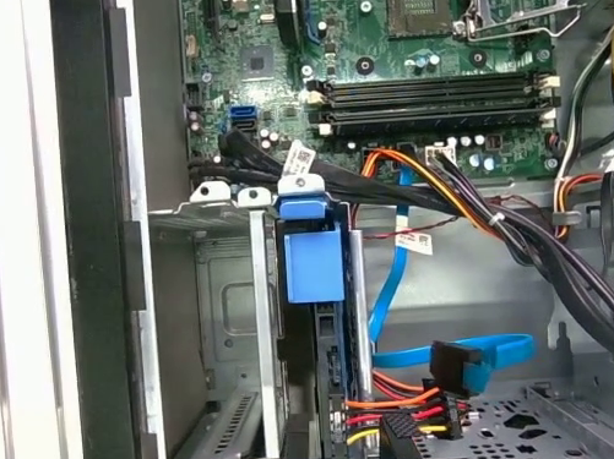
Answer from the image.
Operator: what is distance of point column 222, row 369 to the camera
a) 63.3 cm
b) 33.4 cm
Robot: b
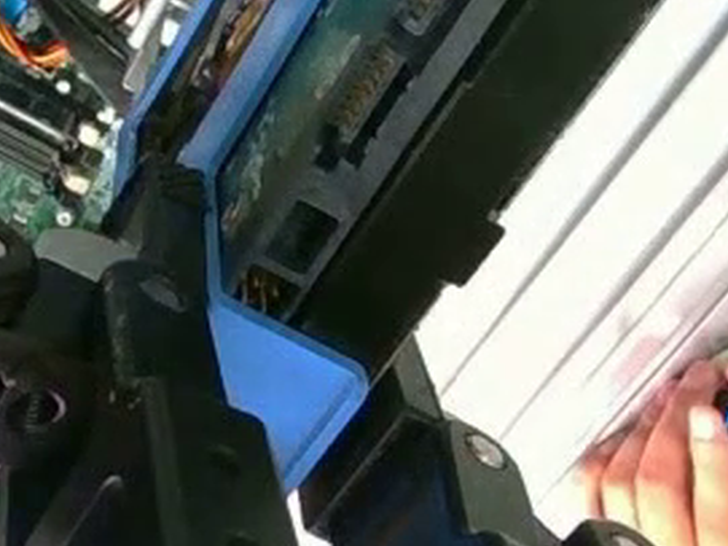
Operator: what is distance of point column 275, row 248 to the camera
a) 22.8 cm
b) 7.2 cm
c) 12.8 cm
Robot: c
